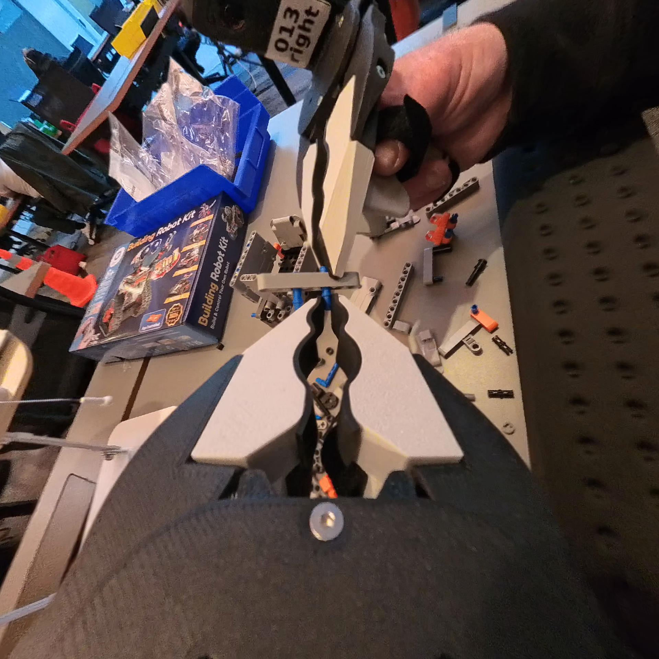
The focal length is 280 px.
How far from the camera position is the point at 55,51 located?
431.8 cm

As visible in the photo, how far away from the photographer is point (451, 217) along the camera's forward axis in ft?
0.83

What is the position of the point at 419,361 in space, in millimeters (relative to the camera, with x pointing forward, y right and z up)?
(92, 30, -11)

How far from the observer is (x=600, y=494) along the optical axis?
14.8cm

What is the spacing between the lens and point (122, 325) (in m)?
0.41

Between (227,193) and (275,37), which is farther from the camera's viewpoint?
(227,193)

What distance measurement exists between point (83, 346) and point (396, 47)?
0.70m

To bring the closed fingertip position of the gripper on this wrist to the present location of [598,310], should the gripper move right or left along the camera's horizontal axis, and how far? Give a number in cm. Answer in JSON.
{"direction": "right", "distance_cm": 17.2}

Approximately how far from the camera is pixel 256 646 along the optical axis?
0.04 m

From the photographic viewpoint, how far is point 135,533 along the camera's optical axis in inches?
2.00

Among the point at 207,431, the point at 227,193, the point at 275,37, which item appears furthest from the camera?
the point at 227,193

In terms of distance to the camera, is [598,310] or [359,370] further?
[598,310]

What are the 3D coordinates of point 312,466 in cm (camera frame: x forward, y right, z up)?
(24.5, -1.5, -12.1)

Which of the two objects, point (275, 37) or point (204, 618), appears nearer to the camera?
point (204, 618)

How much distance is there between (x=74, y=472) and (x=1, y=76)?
22.679 feet

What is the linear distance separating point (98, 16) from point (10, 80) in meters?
3.38

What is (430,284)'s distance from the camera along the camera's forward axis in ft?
0.85

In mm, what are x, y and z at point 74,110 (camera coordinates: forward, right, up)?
(2213, -2040, 1757)

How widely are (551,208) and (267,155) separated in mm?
478

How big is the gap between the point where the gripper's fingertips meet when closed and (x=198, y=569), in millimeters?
122

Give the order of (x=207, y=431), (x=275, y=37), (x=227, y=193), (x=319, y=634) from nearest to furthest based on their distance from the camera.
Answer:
1. (x=319, y=634)
2. (x=207, y=431)
3. (x=275, y=37)
4. (x=227, y=193)

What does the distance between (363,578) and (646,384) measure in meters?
0.21

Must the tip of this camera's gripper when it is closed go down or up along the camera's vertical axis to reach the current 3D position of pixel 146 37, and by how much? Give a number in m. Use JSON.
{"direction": "up", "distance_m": 1.916}

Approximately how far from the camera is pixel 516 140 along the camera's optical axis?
209 mm

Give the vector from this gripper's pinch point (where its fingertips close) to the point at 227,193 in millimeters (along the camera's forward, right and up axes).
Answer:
(274, -157, 195)

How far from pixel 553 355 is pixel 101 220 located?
4.74m

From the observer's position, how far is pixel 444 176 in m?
0.19
